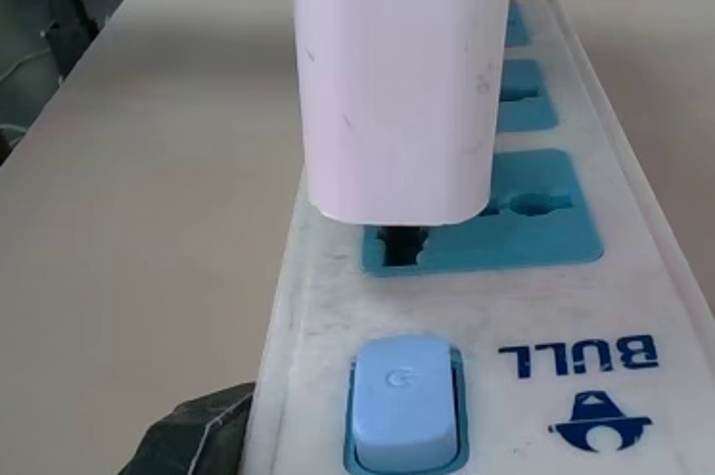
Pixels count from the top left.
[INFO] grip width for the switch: 0.011 m.
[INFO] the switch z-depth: 0.076 m.
